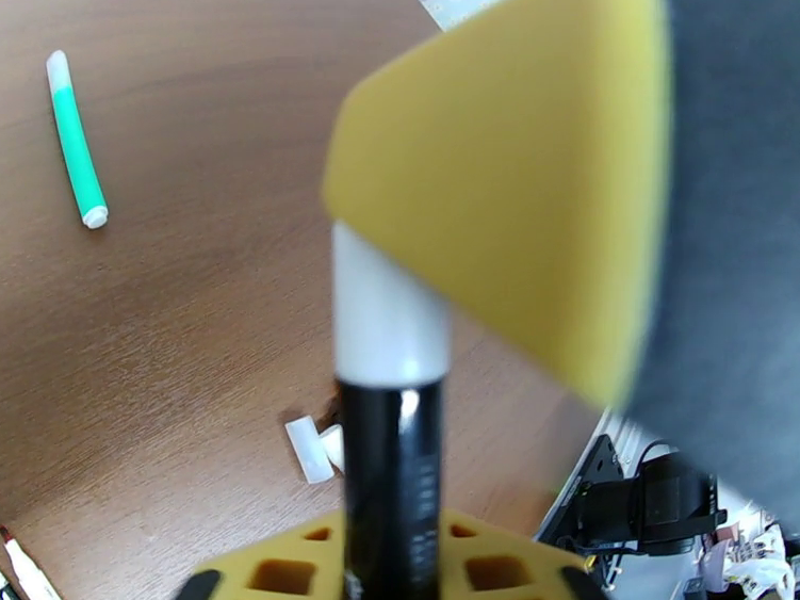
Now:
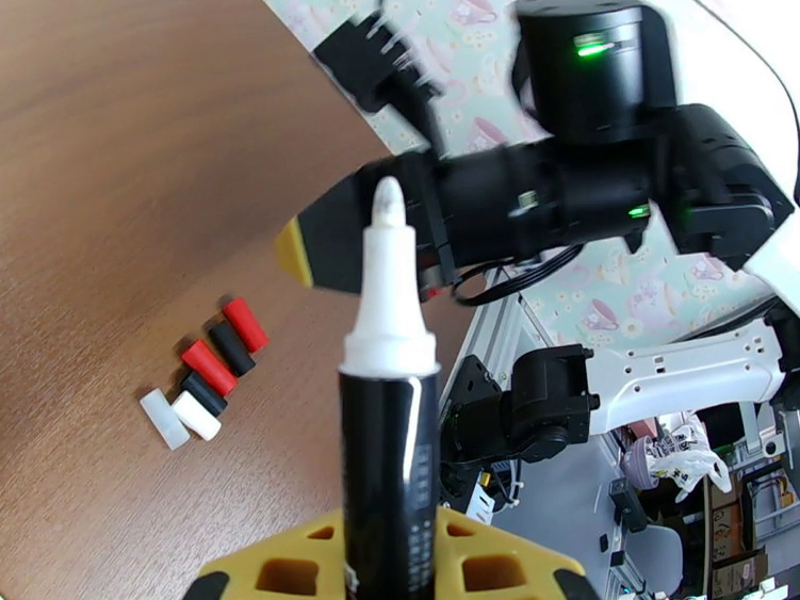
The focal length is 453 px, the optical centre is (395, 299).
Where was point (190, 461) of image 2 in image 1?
[323, 500]
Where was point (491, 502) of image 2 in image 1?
hidden
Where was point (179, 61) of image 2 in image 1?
[365, 75]
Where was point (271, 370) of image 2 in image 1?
hidden
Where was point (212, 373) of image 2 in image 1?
hidden
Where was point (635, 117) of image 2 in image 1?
moved
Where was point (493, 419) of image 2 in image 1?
[622, 503]
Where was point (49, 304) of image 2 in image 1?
[199, 296]
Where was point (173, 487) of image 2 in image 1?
[299, 522]
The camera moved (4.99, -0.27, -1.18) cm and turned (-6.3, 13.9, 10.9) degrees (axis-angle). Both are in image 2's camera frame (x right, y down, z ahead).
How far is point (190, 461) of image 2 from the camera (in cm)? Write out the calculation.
In image 1: (323, 500)
Lens distortion: too large to triangulate
Estimated depth ≈ 24.1 cm
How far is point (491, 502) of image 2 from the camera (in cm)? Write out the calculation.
In image 1: hidden, so can't triangulate
Estimated depth ≈ 43.3 cm
